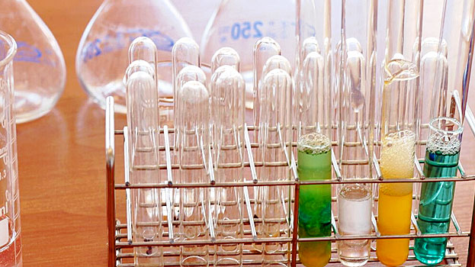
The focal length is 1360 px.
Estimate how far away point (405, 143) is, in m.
0.672
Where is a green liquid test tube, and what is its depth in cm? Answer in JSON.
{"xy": [315, 199], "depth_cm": 68.3}
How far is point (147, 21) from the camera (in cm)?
87.8
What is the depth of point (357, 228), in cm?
68.7
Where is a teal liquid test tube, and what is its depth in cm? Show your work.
Pixel: (438, 190)
Edges: (428, 263), (446, 118)
Span in pixels = √((446 - 428)² + (263 - 118)²) = 146 px
Actual span ≈ 7.4 cm
Distance = focal length × actual span / span in pixels = 1360 × 7.4 / 146 = 68.9 cm
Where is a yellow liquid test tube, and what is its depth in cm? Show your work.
Pixel: (395, 197)
Edges: (392, 265), (399, 131)
Span in pixels = √((399 - 392)² + (265 - 131)²) = 134 px
Actual span ≈ 6.8 cm
Distance = focal length × actual span / span in pixels = 1360 × 6.8 / 134 = 69.0 cm
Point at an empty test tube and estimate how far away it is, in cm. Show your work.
Pixel: (260, 61)
Edges: (254, 247), (264, 36)
Span in pixels = √((264 - 254)² + (247 - 36)²) = 211 px
Actual span ≈ 10.8 cm
Distance = focal length × actual span / span in pixels = 1360 × 10.8 / 211 = 69.6 cm
